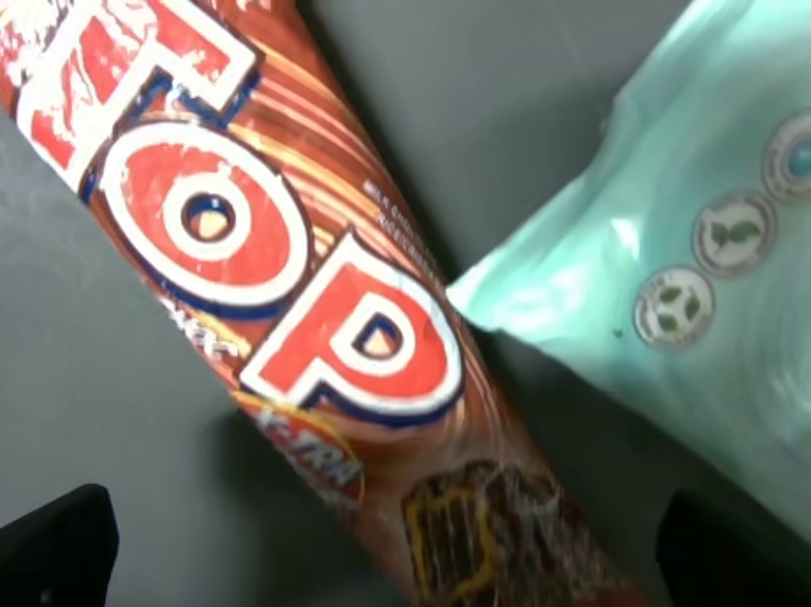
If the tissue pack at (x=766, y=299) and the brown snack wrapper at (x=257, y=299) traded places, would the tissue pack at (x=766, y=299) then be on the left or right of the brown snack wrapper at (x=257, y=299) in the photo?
left
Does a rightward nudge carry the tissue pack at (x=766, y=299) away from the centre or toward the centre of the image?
away from the centre
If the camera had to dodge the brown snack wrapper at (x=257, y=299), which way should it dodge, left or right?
right
